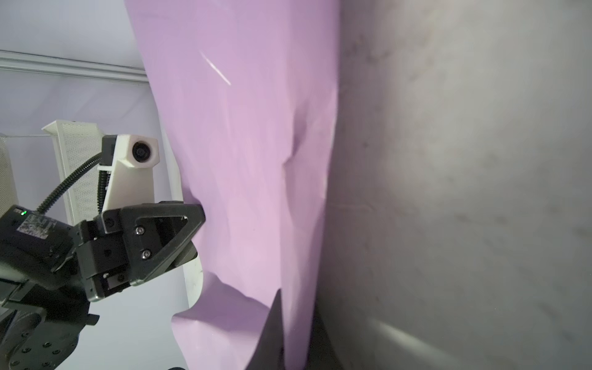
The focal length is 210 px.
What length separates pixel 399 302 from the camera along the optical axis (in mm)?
61

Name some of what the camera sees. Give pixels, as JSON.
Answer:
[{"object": "paper", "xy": [250, 160]}]

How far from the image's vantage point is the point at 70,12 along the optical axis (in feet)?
1.291

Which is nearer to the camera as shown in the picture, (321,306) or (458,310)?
(458,310)

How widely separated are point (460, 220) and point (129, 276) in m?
0.236

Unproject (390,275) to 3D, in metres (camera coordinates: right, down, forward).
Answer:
(0.030, 0.027, 0.062)

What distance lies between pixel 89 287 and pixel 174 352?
2.399 ft

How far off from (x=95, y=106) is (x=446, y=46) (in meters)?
0.805

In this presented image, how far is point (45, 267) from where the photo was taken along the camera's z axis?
0.610ft

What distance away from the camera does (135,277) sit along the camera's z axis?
0.176m

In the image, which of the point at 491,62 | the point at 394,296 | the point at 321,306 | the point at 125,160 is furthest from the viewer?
the point at 125,160

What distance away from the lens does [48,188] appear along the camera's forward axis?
20.24 inches

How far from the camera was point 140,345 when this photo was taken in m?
0.636

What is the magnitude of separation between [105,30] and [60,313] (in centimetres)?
51.6

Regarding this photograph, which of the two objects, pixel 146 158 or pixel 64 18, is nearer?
pixel 146 158

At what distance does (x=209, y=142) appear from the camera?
0.118 metres

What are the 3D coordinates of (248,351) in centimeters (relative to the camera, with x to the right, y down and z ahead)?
(-2.7, 10.0, 12.8)

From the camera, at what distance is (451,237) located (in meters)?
0.048
